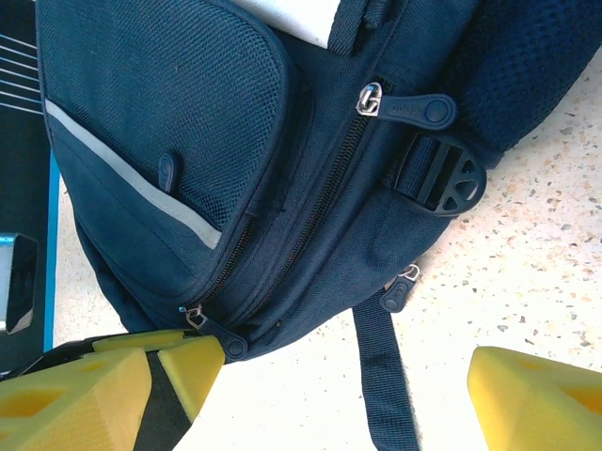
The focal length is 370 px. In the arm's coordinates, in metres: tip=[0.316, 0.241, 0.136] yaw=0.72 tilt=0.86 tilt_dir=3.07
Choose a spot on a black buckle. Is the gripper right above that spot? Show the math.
Black buckle: pixel (442, 176)
Spot straight below the gripper: (459, 315)
Offset right in the picture: about 0.014 m (as if seen from straight overhead; perspective puts the point's pixel left of the landing spot)
Offset up in the picture: about 0.060 m
Picture right, in the arm's axes = (cos(yaw), sin(yaw)) = (cos(0.72), sin(0.72)) = (0.752, 0.659)
Picture up, in the arm's axes = (-sin(yaw), cos(yaw)) = (-0.659, 0.752)
Move = offset right * picture right + offset up * picture up = 0.014 * (0.752, 0.659) + 0.060 * (-0.659, 0.752) = (-0.029, 0.054) m
New position = tip + move = (0.316, 0.241) + (-0.029, 0.054) = (0.287, 0.295) m
Length of the move = sqrt((-0.029)^2 + 0.054^2) = 0.061 m
Lined up (within 0.02 m)? 0.061 >= 0.02, so no
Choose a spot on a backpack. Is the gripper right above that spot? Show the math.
Backpack: pixel (187, 121)
Spot straight below the gripper: (459, 315)
Offset right in the picture: about -0.093 m
Offset up in the picture: about 0.096 m
Picture right, in the arm's axes = (cos(yaw), sin(yaw)) = (cos(0.72), sin(0.72)) = (0.752, 0.659)
Picture up, in the arm's axes = (-sin(yaw), cos(yaw)) = (-0.659, 0.752)
Move = offset right * picture right + offset up * picture up = -0.093 * (0.752, 0.659) + 0.096 * (-0.659, 0.752) = (-0.133, 0.011) m
New position = tip + move = (0.316, 0.241) + (-0.133, 0.011) = (0.183, 0.252) m
Length of the move = sqrt((-0.133)^2 + 0.011^2) = 0.133 m
Lined up (within 0.02 m)? 0.133 >= 0.02, so no
